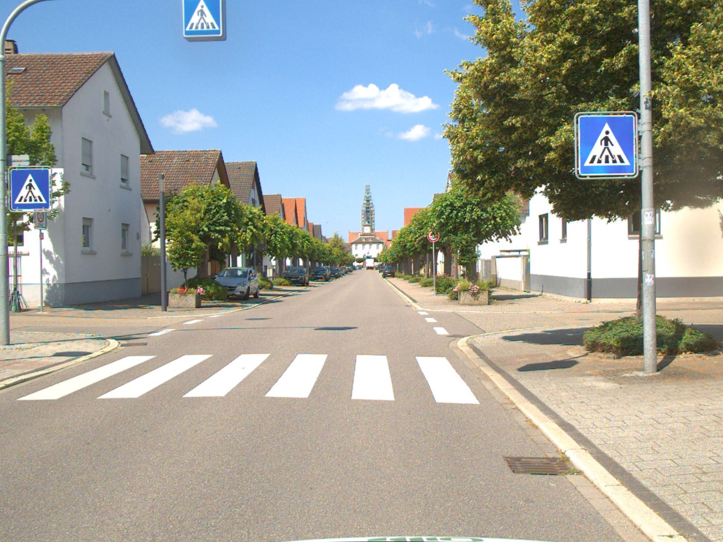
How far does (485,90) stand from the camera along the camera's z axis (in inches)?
443

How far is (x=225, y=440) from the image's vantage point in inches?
257

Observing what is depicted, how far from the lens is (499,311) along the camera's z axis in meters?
23.8

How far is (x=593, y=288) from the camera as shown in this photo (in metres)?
25.5

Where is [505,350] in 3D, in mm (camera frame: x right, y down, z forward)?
(2569, 1352, 12922)

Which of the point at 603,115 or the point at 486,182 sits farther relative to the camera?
the point at 486,182

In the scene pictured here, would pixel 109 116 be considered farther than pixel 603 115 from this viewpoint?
Yes

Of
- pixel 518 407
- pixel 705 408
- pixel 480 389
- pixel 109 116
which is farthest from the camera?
pixel 109 116

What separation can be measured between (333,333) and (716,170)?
27.7 ft

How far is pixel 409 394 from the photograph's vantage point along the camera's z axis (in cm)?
888

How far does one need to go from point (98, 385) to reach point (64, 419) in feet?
7.69

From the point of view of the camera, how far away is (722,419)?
273 inches

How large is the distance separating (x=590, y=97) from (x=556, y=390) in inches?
208

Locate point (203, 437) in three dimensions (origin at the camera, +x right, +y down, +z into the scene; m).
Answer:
(-1.43, 1.44, 6.65)

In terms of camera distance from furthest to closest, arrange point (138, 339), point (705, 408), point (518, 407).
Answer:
point (138, 339)
point (518, 407)
point (705, 408)

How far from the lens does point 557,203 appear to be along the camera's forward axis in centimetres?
1241

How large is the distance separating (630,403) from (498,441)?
214 cm

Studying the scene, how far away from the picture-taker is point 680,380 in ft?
29.3

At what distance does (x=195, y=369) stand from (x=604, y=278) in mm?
18169

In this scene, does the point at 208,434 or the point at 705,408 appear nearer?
the point at 208,434

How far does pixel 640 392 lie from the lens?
8.43m

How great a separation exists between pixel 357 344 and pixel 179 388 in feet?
16.9

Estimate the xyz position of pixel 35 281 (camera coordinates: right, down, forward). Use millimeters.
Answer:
(-11340, 344, 25864)
